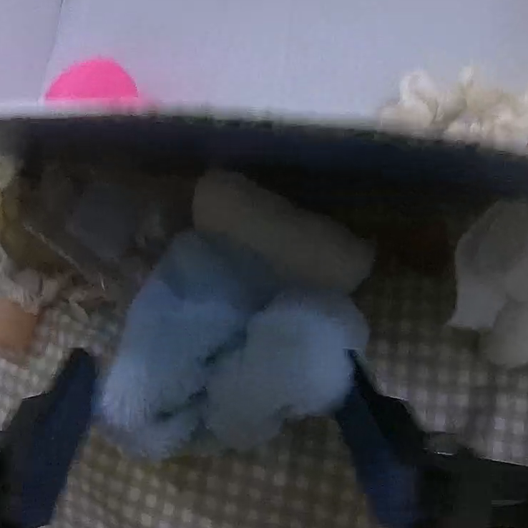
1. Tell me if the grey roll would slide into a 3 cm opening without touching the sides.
Yep.
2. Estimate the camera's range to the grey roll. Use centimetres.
13.2 cm.
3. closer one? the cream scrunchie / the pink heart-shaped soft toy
The cream scrunchie.
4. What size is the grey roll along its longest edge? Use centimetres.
6.2 cm.
